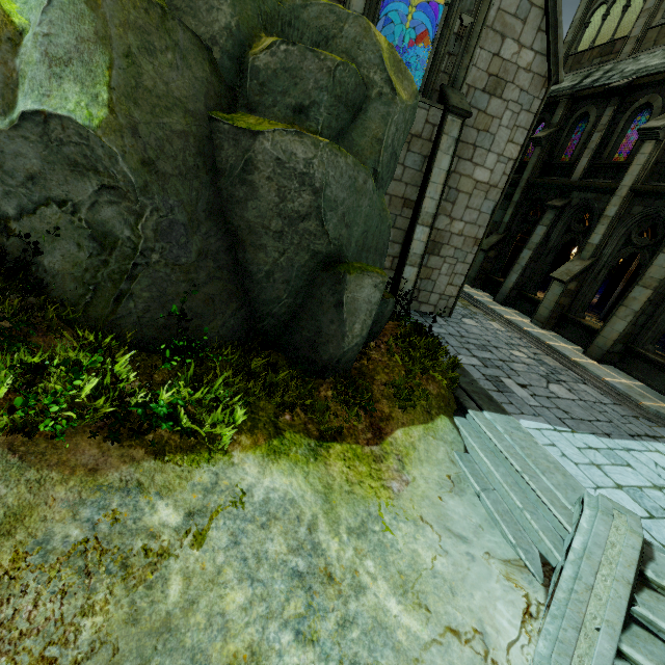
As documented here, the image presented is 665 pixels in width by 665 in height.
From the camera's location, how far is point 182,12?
538cm

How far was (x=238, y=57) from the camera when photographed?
565cm

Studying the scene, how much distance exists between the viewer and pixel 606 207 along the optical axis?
12102 millimetres

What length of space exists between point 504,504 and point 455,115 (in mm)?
9203

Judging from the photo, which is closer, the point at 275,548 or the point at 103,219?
the point at 275,548

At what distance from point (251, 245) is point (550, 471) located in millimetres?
6354

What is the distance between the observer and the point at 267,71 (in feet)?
18.0

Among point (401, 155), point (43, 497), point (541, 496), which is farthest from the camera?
point (401, 155)

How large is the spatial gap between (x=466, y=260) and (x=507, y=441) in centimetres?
731

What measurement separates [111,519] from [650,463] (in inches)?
362

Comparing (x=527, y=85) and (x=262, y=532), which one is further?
(x=527, y=85)

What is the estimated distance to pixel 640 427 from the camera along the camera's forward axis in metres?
8.05

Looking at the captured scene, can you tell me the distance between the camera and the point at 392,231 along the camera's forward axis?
9.91 m

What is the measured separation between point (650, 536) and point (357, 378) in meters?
4.93

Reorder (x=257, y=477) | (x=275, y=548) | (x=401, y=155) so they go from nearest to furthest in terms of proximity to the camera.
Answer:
(x=275, y=548) → (x=257, y=477) → (x=401, y=155)

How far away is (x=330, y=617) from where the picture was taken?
3.49 meters

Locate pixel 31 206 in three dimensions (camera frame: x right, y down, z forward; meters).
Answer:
(-3.84, -1.61, 4.24)

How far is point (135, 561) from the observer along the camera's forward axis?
3.08 m

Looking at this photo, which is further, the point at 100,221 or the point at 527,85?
the point at 527,85

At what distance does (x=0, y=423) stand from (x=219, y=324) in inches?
121

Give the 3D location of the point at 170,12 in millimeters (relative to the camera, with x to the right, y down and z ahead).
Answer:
(-2358, -4662, 4852)

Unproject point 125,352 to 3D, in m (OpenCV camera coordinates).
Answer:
(-2.90, 0.28, 4.66)

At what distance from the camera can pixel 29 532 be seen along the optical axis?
2.80m
